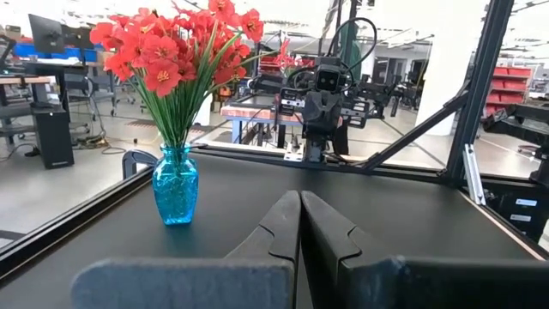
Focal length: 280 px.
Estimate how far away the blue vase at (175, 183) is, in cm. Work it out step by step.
Real span: about 12.5 cm
Edge pixels: (175, 148), (175, 224)
Apparent span = 224 - 148 = 76 px
Depth = focal length * real span / apparent span = 280 * 12.5 / 76 = 46.1 cm
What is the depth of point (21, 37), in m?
3.60
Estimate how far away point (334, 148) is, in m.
0.78
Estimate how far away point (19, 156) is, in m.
3.11
